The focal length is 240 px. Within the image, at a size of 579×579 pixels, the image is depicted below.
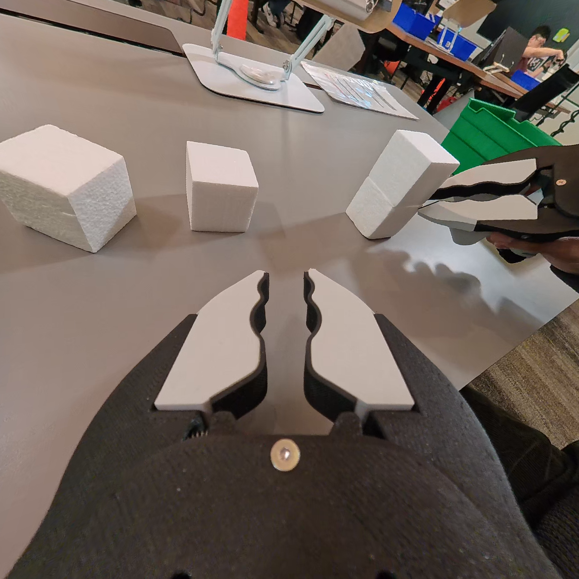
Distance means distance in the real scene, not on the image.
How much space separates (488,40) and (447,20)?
176.20 inches

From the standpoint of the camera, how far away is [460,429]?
58 millimetres

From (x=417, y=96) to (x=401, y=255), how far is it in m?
5.288

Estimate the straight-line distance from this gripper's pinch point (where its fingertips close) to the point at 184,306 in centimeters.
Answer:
7.9

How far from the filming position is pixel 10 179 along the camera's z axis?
13.0cm

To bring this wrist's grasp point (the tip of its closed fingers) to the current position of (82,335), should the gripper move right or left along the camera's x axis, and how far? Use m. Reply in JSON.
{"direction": "left", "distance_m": 0.118}

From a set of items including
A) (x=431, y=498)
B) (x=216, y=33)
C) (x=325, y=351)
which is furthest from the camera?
(x=216, y=33)

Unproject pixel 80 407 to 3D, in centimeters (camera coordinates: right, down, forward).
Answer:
(-10.6, 6.0, 12.3)

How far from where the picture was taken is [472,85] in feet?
7.963

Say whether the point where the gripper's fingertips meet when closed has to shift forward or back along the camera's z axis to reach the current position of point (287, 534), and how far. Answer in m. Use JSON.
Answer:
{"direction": "back", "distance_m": 0.104}

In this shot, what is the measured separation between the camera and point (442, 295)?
0.269 metres

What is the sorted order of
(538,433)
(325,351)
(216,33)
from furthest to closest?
(216,33)
(538,433)
(325,351)

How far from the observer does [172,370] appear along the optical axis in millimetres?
72

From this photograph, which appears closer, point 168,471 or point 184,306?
point 168,471

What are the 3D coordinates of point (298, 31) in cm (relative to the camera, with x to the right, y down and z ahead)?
(14.0, -392.3, 369.9)

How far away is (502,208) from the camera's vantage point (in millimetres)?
218

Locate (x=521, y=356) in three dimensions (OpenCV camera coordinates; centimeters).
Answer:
(130.7, 37.9, 136.6)

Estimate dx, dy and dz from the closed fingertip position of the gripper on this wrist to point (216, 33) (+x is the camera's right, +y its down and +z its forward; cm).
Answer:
(-11.2, -38.4, 23.0)

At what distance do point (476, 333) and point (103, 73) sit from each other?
51.8 cm

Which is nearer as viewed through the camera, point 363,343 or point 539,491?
point 363,343

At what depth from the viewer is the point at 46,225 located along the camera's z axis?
0.504 ft

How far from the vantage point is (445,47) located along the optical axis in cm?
207.9

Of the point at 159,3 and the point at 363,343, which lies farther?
the point at 159,3

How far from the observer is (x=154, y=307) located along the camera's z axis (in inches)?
6.39

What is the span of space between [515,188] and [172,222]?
0.311 metres

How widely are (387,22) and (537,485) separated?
2.010ft

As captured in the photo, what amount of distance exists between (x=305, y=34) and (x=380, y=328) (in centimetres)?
521.0
